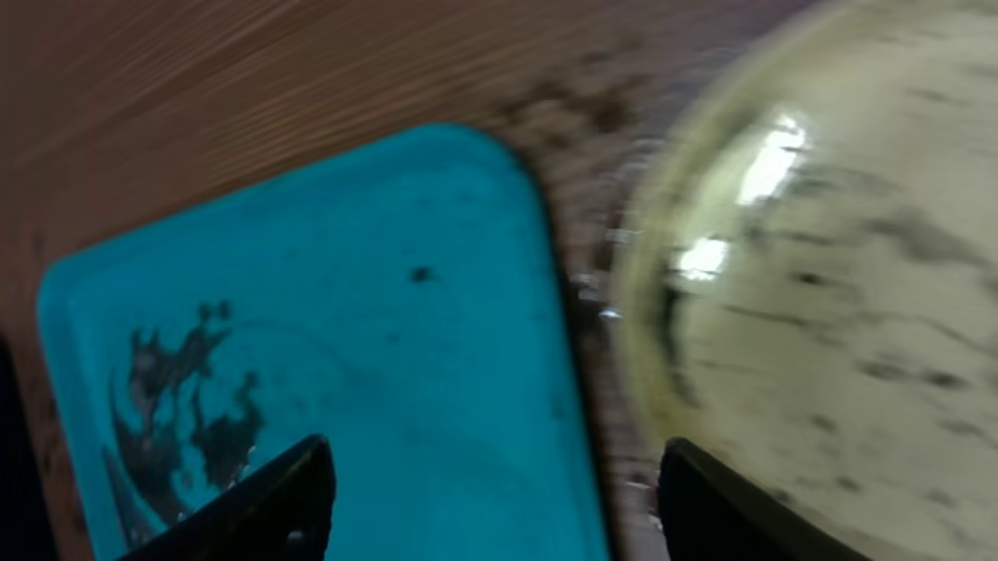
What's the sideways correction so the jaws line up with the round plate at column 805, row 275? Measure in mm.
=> 97mm right
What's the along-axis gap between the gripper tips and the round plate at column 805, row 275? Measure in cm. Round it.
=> 7cm
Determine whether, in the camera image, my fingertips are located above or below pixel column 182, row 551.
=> above
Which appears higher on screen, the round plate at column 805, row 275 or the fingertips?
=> the round plate at column 805, row 275
